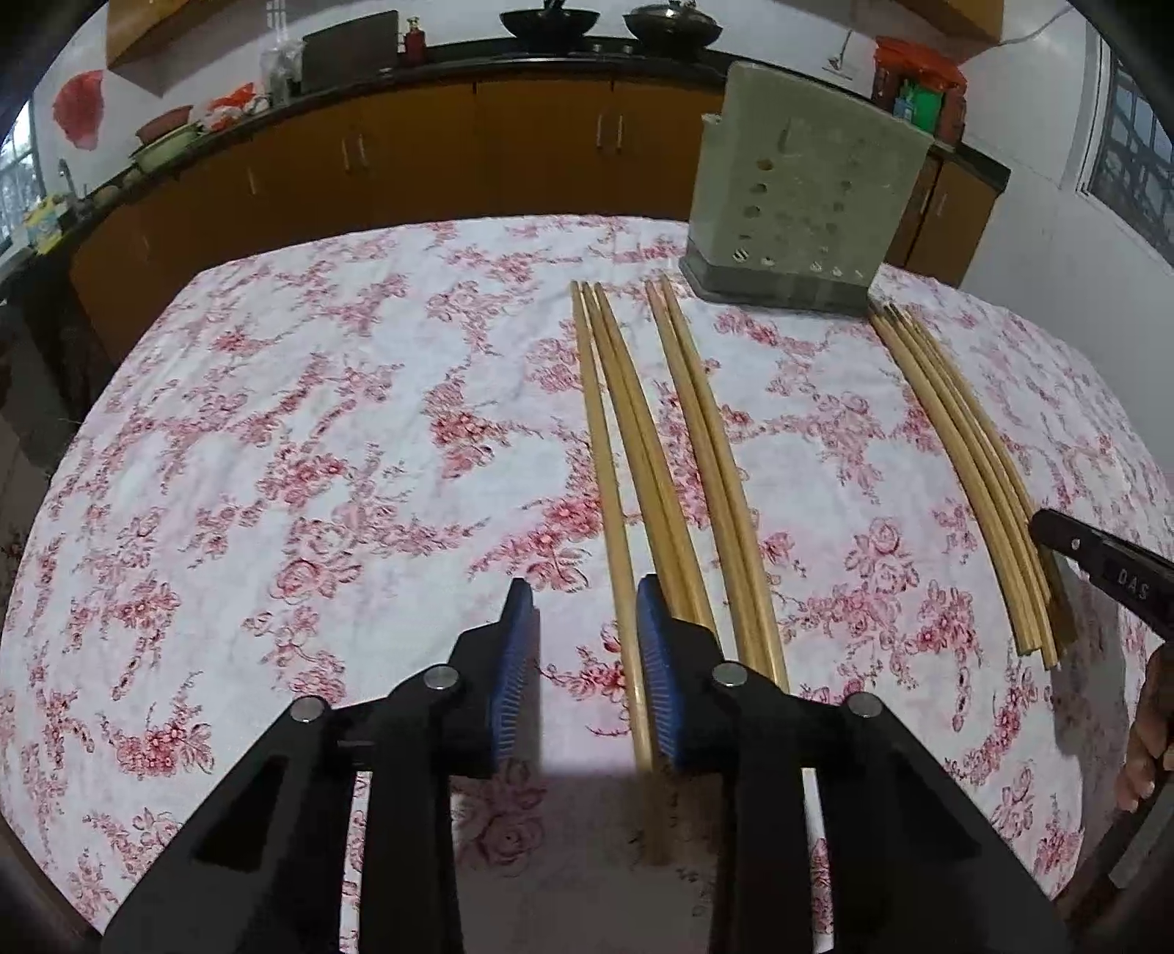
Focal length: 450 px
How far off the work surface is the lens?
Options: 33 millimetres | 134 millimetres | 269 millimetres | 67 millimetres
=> 134 millimetres
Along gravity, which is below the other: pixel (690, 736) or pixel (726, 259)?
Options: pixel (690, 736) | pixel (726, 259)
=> pixel (726, 259)
